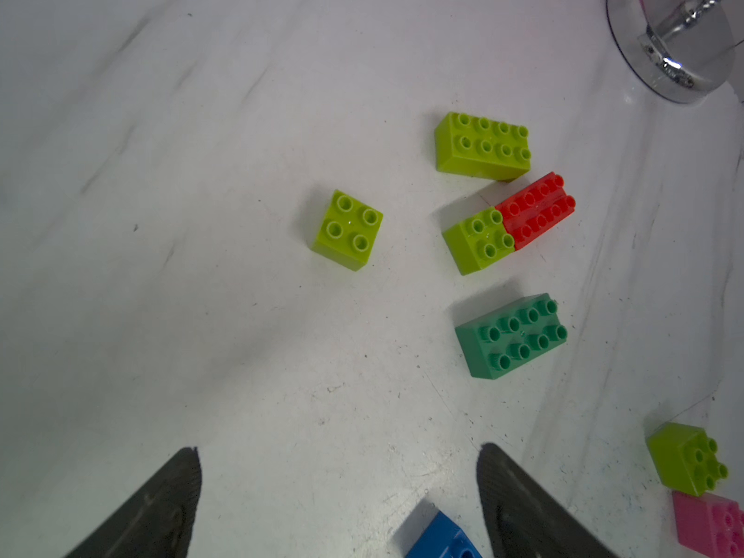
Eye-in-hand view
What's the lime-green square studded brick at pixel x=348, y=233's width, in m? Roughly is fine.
About 0.03 metres.

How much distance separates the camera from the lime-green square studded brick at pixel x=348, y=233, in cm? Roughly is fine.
I'd say 18 centimetres.

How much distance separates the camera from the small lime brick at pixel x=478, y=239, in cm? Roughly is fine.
Estimated at 20 centimetres.

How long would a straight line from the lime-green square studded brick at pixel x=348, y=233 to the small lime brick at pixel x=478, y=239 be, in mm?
Straight line: 86 millimetres.

